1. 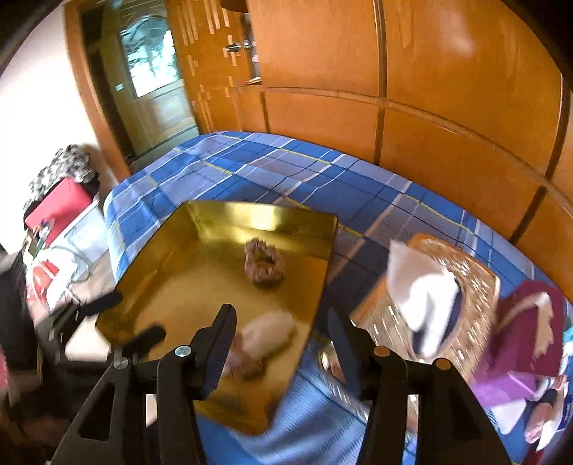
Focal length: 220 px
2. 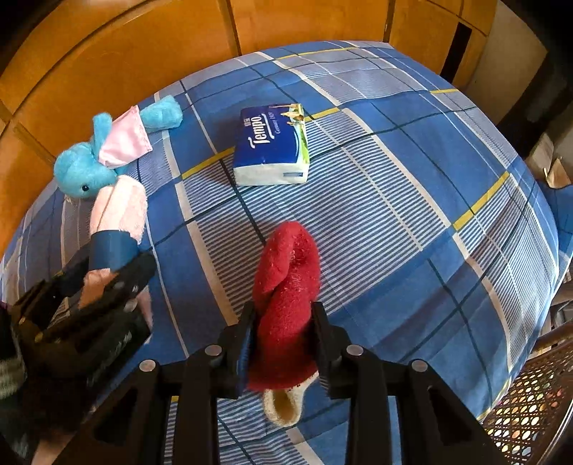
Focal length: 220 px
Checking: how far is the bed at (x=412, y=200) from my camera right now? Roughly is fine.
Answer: 147 millimetres
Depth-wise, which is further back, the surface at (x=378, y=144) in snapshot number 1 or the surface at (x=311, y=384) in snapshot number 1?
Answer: the surface at (x=378, y=144) in snapshot number 1
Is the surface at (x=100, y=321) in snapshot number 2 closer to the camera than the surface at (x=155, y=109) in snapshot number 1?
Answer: yes
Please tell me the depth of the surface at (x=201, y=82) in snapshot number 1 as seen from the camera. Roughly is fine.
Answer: 1224 millimetres
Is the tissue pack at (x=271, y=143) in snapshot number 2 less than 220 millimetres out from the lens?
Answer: yes
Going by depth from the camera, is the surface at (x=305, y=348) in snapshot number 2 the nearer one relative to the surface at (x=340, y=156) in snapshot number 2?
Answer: yes
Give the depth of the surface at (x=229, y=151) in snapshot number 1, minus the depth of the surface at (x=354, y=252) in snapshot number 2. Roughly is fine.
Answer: 456 millimetres
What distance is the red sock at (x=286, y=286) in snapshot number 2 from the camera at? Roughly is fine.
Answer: 101 millimetres
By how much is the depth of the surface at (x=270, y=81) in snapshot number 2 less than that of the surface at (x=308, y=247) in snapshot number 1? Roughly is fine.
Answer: 108 millimetres
